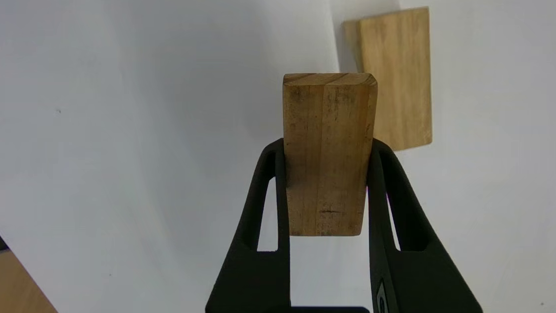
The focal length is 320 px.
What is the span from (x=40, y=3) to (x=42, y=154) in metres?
0.08

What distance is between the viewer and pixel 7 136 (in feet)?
0.61

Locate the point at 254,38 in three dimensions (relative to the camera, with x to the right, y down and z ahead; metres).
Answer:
(-0.013, -0.066, 0.181)

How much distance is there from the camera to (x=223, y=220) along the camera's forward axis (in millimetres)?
215

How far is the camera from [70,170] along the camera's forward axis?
19.7 cm

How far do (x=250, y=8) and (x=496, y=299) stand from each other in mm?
300

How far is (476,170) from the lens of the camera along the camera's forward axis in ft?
0.72

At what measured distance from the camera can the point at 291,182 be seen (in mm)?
130

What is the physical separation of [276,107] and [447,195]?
0.458 ft

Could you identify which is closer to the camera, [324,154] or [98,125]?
[324,154]

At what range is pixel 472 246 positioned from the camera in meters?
0.24

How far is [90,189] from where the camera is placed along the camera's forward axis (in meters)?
0.20

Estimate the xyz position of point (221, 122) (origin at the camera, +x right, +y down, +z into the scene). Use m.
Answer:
(-0.034, -0.020, 0.195)

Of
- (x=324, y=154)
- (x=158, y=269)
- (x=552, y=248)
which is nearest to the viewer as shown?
(x=324, y=154)

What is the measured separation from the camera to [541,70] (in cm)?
20.1

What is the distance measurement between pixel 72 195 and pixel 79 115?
0.05 metres
